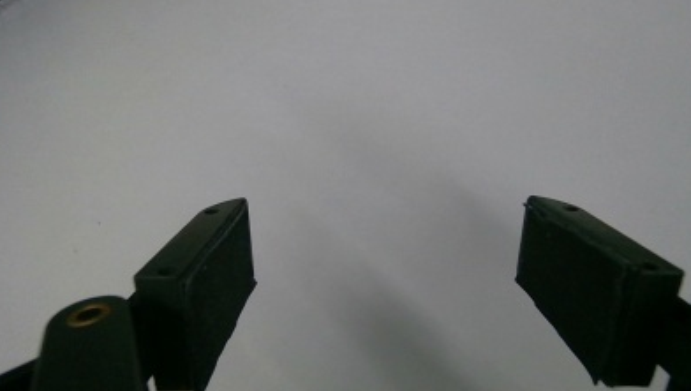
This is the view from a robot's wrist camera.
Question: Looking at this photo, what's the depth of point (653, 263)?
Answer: 64 mm

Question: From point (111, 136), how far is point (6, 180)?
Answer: 45 mm

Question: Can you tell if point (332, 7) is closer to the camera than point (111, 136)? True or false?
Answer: false

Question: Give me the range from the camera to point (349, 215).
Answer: 162 mm

